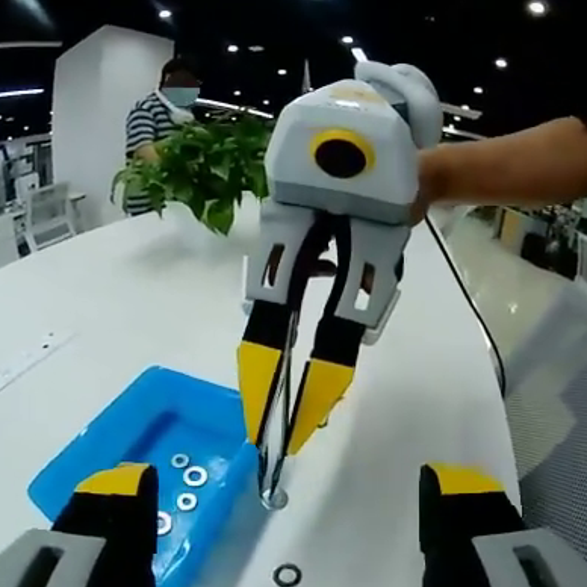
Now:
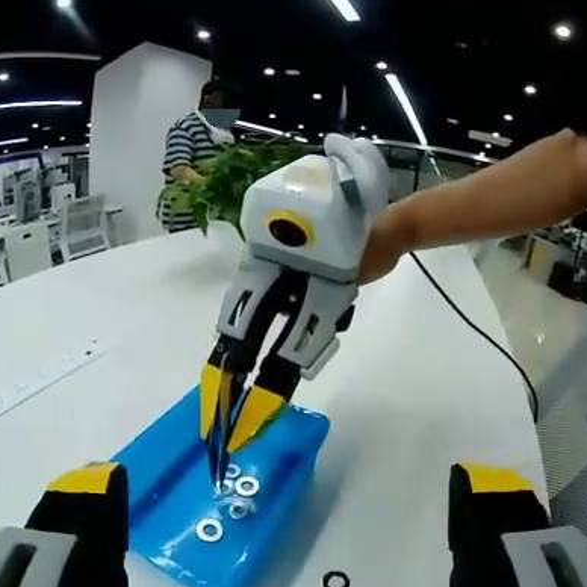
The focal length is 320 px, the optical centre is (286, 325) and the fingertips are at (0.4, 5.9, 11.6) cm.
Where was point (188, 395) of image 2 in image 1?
[135, 382]
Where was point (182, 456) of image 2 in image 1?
[135, 444]
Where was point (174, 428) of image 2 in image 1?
[122, 419]
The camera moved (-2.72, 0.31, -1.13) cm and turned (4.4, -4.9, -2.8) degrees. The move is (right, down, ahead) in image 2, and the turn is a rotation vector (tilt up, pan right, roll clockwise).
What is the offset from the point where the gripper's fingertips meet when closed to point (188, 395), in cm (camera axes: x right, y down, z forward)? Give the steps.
Match in image 1: (135, 382)
Lens distortion: too large to triangulate
Estimated depth: about 26.2 cm
Right of the camera: about -8.5 cm
Down from the camera: about 6.1 cm
From the fingertips = (right, down, depth) - fingertips = (-8.5, 6.1, 26.2) - (0.4, 5.9, 11.6) = (-8.9, 0.2, 14.6) cm
Between the fingers? no
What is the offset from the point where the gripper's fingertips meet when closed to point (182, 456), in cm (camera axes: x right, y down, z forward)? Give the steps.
Match in image 1: (135, 444)
Lens distortion: too large to triangulate
Estimated depth: about 25.5 cm
Right of the camera: about -9.2 cm
Down from the camera: about 11.5 cm
From the fingertips = (right, down, depth) - fingertips = (-9.2, 11.5, 25.5) - (0.4, 5.9, 11.6) = (-9.6, 5.6, 13.9) cm
Between the fingers? no
